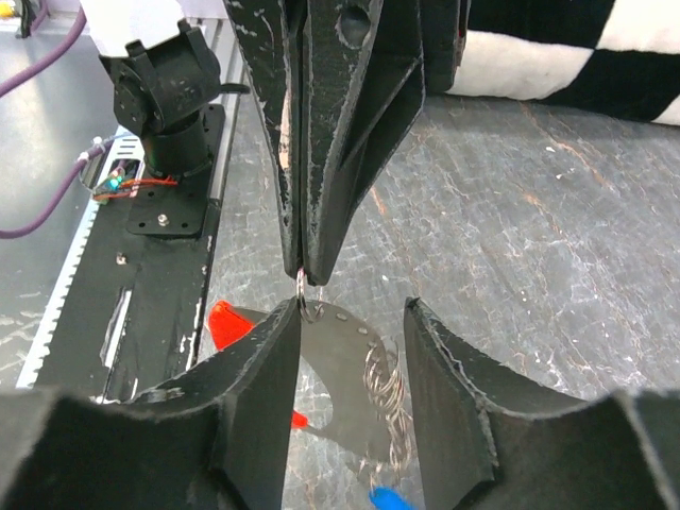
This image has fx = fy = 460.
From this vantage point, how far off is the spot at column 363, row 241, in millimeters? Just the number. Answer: 453
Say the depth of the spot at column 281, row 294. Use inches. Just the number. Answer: 16.3
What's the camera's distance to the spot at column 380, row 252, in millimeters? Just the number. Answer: 446
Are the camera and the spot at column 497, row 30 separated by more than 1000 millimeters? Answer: no
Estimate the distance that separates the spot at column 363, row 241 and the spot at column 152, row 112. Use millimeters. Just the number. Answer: 220
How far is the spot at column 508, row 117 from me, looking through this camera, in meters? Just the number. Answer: 0.579
